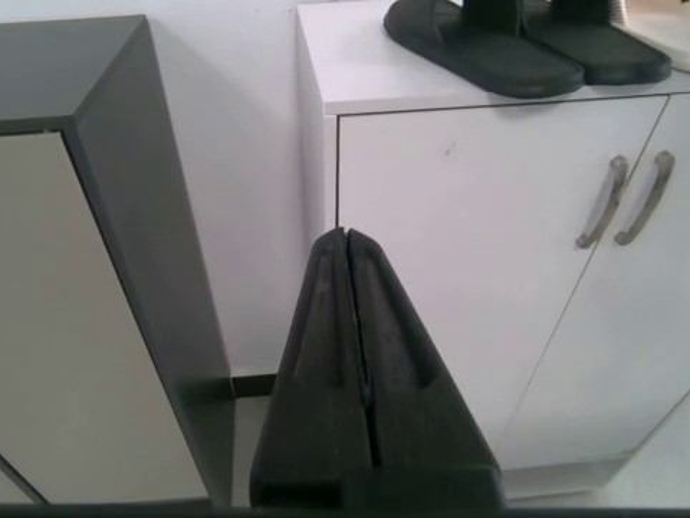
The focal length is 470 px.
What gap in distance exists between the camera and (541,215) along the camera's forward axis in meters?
0.405

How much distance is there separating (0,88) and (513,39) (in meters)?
0.388

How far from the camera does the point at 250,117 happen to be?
593 millimetres

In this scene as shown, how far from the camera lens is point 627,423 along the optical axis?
0.720 meters

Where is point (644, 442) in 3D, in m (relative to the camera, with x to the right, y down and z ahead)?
(0.466, 0.287, 0.762)

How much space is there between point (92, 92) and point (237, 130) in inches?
10.41

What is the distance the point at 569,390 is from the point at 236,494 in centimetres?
59.2

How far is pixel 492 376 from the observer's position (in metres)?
0.582

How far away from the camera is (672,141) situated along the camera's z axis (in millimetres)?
371

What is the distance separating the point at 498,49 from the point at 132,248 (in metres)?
0.335

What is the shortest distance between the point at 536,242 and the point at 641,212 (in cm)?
8.4

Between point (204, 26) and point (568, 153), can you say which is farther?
point (204, 26)

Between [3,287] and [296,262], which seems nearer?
[3,287]

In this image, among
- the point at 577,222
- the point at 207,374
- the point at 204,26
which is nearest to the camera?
the point at 577,222

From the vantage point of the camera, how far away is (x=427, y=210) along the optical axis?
0.386 meters

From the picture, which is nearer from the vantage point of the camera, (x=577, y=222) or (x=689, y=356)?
(x=577, y=222)

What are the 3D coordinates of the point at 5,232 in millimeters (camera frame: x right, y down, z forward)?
(-271, -21, 351)

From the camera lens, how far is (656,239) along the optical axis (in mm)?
444

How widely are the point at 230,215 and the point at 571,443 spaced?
0.629 m

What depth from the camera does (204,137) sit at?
23.71 inches

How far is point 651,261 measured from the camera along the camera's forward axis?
464 mm

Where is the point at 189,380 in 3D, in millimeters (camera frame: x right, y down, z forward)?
(-201, 156, 586)

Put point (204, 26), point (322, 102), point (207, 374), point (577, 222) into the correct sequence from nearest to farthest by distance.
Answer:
point (322, 102)
point (577, 222)
point (204, 26)
point (207, 374)
